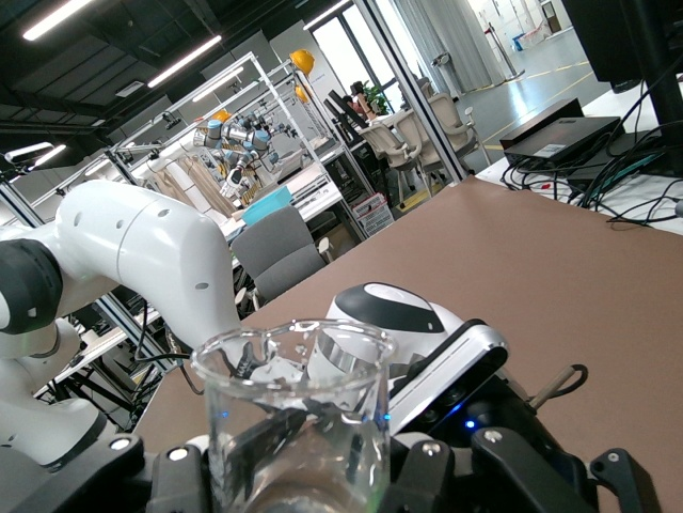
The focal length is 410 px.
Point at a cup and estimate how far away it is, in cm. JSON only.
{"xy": [297, 394], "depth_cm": 8.7}
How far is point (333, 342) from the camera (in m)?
0.120
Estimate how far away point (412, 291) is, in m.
0.893
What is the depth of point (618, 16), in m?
0.745
